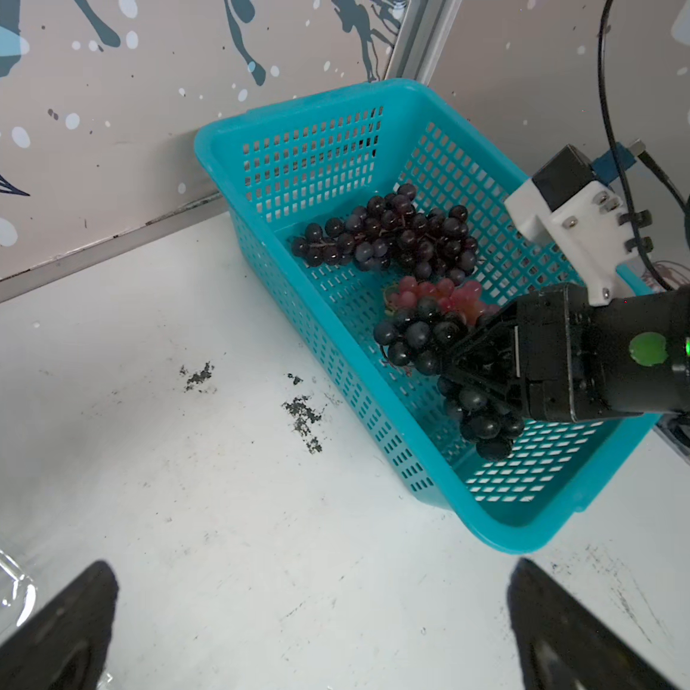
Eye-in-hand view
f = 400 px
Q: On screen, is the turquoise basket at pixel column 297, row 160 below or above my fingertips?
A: Above.
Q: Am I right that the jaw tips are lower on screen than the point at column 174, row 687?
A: No.
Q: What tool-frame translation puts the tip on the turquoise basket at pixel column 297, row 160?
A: 11 mm to the left, then 66 mm up, then 354 mm forward.
